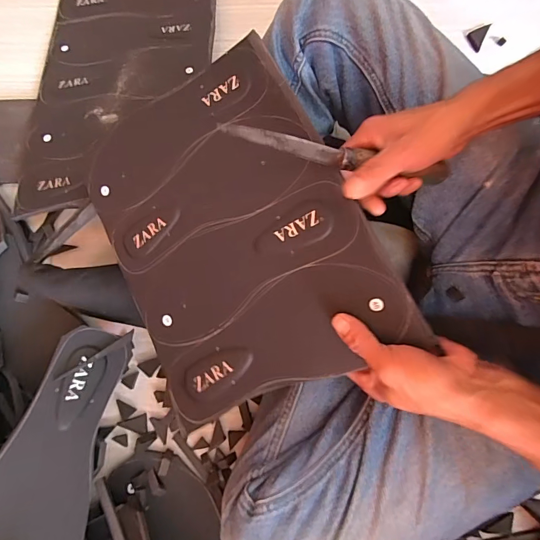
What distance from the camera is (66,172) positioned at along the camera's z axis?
494 millimetres

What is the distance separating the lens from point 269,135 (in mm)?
308

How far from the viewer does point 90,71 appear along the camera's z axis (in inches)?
21.22

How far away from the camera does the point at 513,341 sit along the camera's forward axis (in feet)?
1.193

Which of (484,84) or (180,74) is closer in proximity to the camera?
(484,84)

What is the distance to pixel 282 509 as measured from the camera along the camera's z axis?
0.344 meters

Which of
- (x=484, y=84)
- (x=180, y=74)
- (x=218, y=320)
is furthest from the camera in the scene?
(x=180, y=74)

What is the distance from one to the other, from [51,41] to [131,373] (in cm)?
53.8

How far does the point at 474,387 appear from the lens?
0.296 metres

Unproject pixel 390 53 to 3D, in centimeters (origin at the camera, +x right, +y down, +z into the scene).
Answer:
(11.8, -21.6, 36.1)

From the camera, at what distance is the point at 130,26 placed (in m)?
0.561

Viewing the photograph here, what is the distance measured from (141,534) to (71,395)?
15.2 cm

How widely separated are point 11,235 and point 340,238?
42.5 centimetres

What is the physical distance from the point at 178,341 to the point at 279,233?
0.160 m

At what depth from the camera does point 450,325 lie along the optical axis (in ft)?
1.256

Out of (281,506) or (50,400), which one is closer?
(281,506)

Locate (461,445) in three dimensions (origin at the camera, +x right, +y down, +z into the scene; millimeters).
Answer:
(167, 150, 359)

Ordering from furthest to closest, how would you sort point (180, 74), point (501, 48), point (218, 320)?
point (501, 48) → point (180, 74) → point (218, 320)

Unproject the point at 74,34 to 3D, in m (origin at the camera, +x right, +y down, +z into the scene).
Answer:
(-0.316, -0.383, 0.574)

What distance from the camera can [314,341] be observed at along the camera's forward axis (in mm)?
359

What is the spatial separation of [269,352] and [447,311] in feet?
0.586

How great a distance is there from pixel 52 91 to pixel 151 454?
514mm

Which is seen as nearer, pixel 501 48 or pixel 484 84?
pixel 484 84
